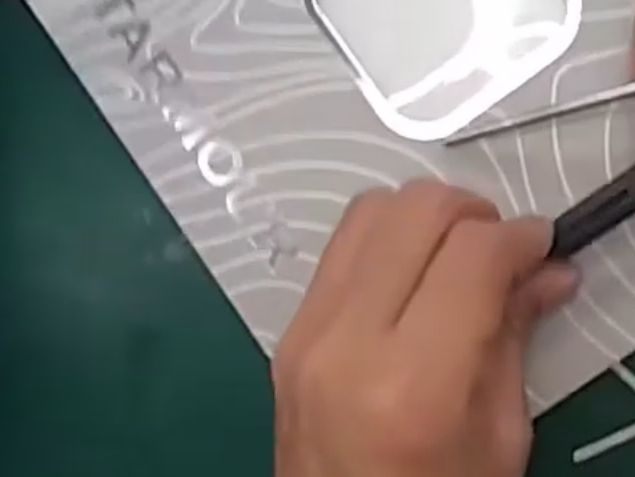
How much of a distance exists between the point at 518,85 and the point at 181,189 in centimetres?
10.7

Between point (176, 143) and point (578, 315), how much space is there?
13.2 cm

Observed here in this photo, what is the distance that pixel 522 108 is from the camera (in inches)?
10.39

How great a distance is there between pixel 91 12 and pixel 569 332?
0.175 m

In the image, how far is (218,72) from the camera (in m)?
0.282

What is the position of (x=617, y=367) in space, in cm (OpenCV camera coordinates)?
(8.7, 3.8, 25.9)

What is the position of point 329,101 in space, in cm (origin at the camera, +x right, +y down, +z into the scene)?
(0.4, -4.1, 27.4)

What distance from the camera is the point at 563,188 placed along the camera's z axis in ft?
0.862

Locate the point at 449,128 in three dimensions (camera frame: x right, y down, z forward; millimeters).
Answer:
(39, -33, 268)

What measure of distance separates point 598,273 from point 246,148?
0.112 metres

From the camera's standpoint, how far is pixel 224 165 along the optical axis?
0.928 ft

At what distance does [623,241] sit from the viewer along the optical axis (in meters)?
0.257

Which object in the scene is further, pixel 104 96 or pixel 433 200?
pixel 104 96

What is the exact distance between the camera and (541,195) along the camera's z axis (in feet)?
0.866

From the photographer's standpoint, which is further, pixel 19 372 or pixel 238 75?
pixel 19 372

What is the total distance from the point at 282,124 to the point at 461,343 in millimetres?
102

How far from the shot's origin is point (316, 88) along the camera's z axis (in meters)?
0.275

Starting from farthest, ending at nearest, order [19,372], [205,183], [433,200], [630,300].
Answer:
[19,372] → [205,183] → [630,300] → [433,200]

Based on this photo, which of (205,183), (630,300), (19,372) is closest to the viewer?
(630,300)

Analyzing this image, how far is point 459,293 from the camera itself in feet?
0.695

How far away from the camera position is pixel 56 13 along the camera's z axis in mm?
290

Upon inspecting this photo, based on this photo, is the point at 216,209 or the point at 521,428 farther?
the point at 216,209
